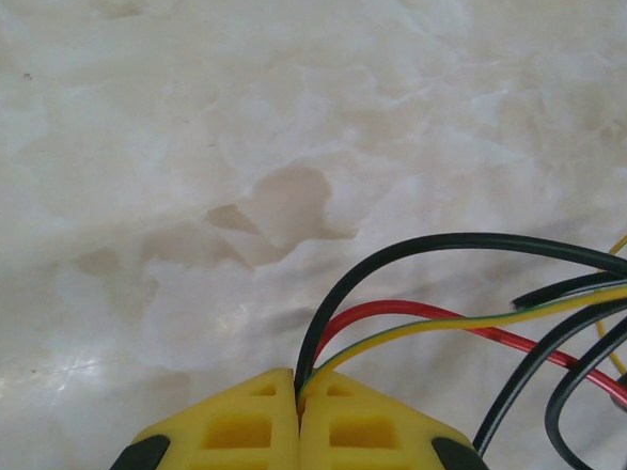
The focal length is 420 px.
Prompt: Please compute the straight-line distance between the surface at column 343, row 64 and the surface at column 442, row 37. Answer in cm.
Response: 4.7 centimeters

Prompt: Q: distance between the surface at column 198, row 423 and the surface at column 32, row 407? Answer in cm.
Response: 5.7 centimeters

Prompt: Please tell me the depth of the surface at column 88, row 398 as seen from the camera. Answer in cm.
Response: 10.0 centimeters

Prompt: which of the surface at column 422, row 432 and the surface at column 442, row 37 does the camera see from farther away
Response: the surface at column 442, row 37

